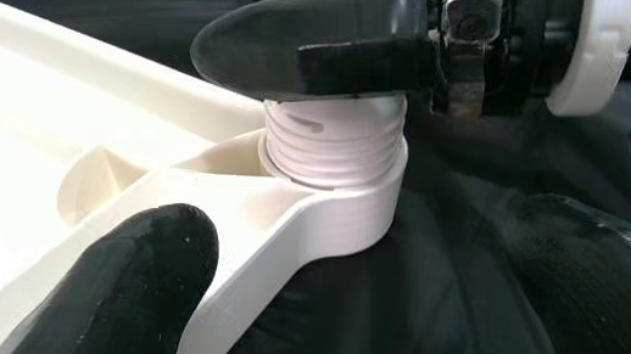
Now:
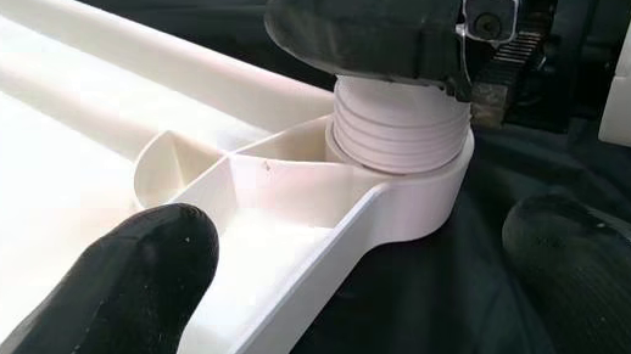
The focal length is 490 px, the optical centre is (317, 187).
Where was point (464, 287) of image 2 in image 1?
[410, 291]
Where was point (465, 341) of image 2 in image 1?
[406, 344]
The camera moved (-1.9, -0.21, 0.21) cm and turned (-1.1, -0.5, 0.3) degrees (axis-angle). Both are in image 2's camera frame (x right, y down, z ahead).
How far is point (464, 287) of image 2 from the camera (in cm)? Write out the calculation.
Same point in image 1: (410, 291)
Lens distortion: small
Without the rotation = (410, 291) rotated by (1.1, 0.5, -0.3) degrees = (415, 281)
Disparity in x = 415 - 464 = -49 px
Pixels from centre = 415 - 317 = 98 px
Depth = (focal length * move right - pixels from centre * move ahead) / disparity = (490 * (-1.9) - 98 * 0.21) / (-49) = (-931 - 20.58) / (-49) = -951.58 / (-49) = 19.4 cm
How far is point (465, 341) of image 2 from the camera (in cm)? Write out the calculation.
Same point in image 1: (406, 344)
Lens distortion: small
Without the rotation = (406, 344) rotated by (1.1, 0.5, -0.3) degrees = (411, 333)
Disparity in x = 411 - 465 = -54 px
Pixels from centre = 411 - 317 = 94 px
Depth = (focal length * move right - pixels from centre * move ahead) / disparity = (490 * (-1.9) - 94 * 0.21) / (-54) = (-931 - 19.74) / (-54) = -950.74 / (-54) = 17.6 cm
